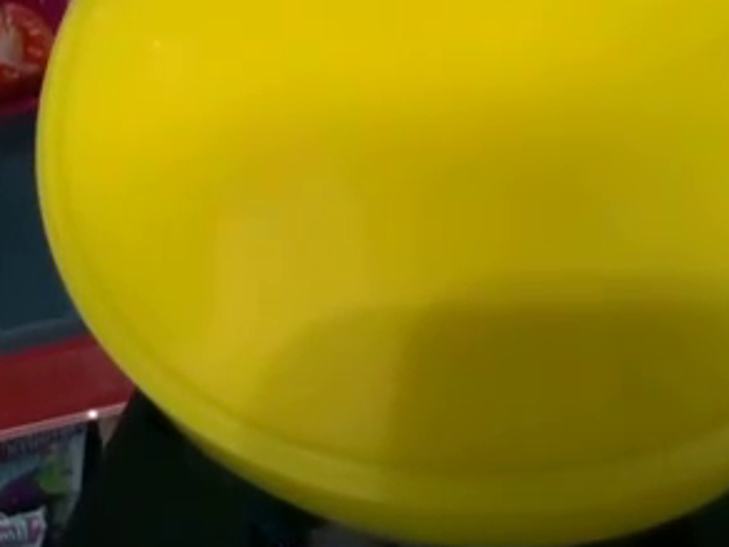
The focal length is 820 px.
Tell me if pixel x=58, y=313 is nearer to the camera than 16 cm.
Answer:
no
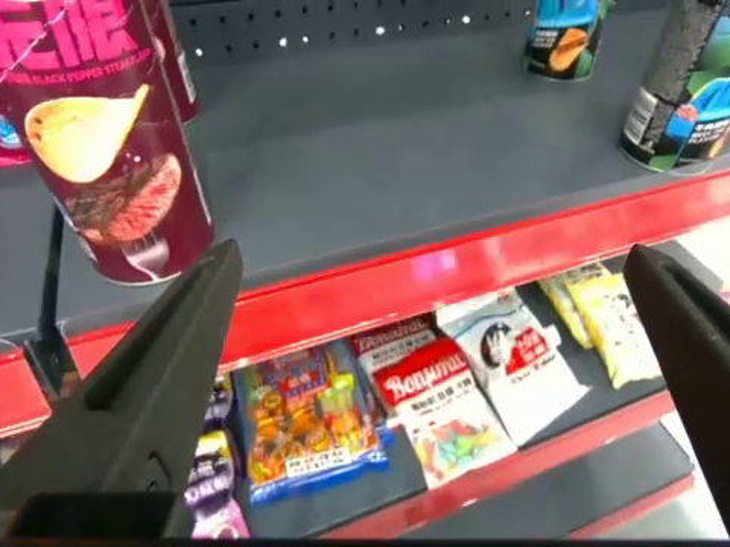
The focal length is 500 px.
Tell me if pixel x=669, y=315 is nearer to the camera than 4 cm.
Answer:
no
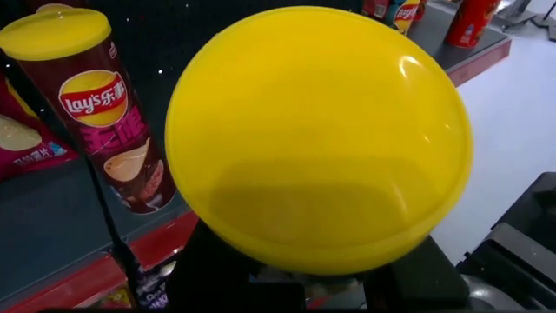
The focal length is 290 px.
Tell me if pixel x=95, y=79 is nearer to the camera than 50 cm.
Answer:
yes
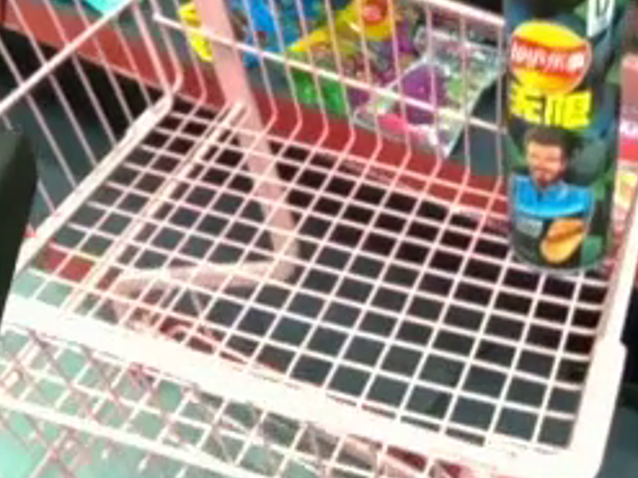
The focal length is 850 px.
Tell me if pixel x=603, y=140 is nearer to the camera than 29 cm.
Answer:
no
